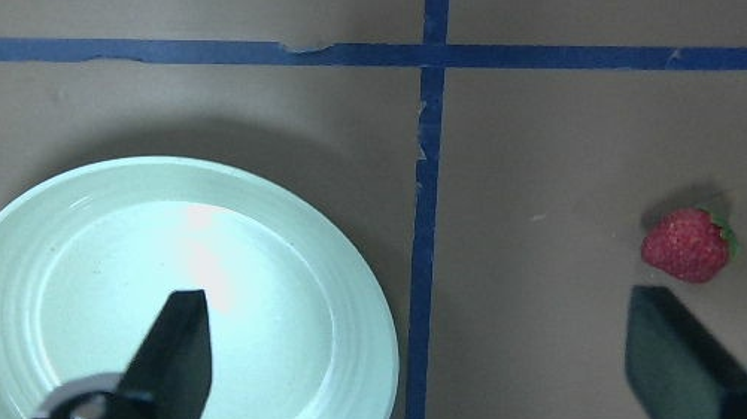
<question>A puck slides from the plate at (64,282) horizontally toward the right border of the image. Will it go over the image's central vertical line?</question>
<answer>yes</answer>
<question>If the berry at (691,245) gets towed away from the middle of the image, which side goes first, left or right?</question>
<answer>right</answer>
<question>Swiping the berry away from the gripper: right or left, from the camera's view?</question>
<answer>right</answer>
